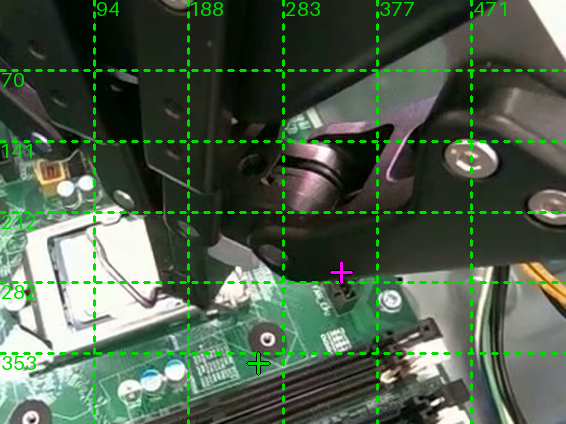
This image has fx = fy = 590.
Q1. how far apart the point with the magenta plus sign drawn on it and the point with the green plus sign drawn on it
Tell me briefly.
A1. Somewhere around 0.083 m.

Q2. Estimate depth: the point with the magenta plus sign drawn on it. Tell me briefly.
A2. Roughly 0.111 m from the viewpoint.

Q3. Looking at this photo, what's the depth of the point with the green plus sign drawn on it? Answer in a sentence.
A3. The point with the green plus sign drawn on it sits about 0.183 m away.

